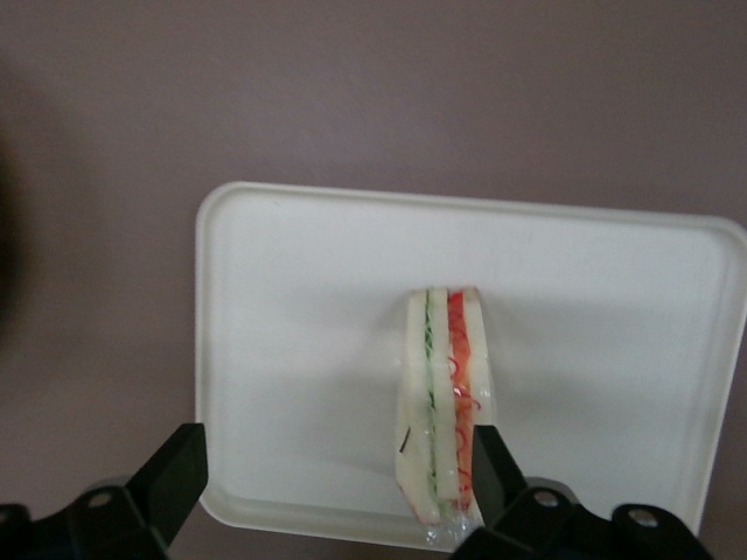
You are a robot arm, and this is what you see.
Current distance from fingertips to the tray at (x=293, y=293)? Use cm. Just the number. 17.9
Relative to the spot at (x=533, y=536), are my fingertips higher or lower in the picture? higher
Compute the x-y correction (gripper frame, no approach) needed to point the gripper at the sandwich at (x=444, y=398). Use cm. right by 5.3, down by 3.2
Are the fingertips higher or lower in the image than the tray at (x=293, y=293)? lower
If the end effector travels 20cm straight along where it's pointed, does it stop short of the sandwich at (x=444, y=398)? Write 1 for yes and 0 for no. 0
